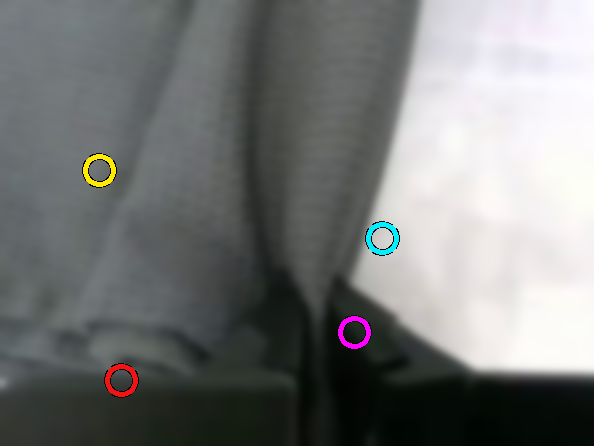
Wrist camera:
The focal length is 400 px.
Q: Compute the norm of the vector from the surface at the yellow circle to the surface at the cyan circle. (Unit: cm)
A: 9.3
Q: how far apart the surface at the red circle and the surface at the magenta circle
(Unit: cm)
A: 4.5
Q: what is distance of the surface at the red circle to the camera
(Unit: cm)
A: 3.4
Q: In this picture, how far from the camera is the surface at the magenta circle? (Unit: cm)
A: 7.1
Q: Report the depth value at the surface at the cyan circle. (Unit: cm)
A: 13.5
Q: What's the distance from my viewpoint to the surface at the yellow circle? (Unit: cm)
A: 12.0
